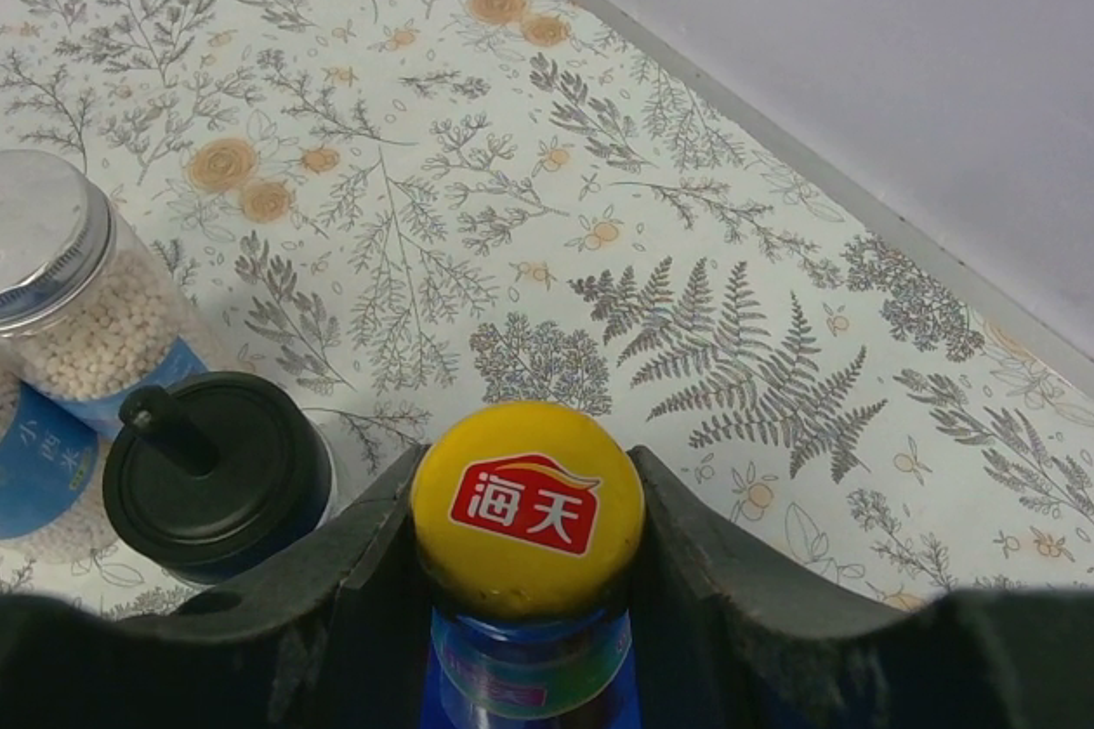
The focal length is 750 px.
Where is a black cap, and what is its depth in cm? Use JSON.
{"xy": [217, 472], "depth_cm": 21.7}
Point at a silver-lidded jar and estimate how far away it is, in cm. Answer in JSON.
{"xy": [19, 256], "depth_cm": 20.8}
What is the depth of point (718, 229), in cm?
39.1
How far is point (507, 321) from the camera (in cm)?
36.8
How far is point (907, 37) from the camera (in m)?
0.340
